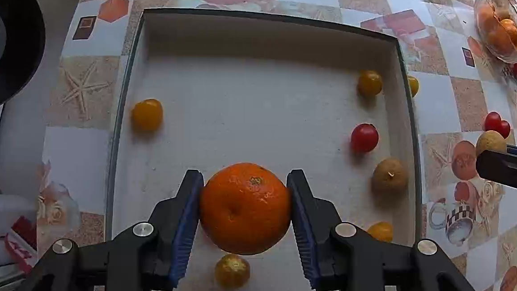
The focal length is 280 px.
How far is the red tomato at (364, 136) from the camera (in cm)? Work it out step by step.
Real size ≈ 2.3 cm
Edge pixels: (362, 155), (367, 123)
Size in the image = √((367 − 362)² + (155 − 123)²) = 32 px
Distance = focal length × real size / size in the image = 280 × 2.3 / 32 = 20.1 cm
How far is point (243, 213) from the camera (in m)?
0.091
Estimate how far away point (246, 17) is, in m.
0.196
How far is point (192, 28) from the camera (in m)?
0.204
